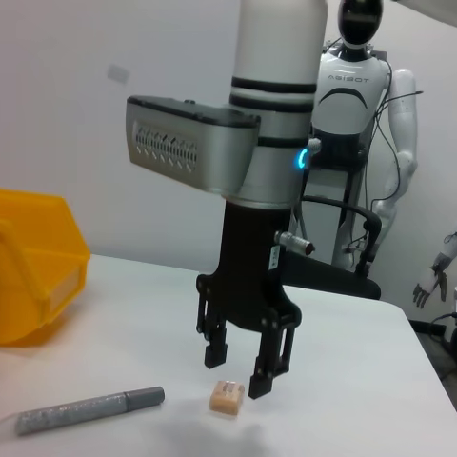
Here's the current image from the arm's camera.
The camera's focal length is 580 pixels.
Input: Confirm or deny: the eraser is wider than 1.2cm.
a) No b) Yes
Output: b)
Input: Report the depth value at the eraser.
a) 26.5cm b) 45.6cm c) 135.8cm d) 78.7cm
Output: b)
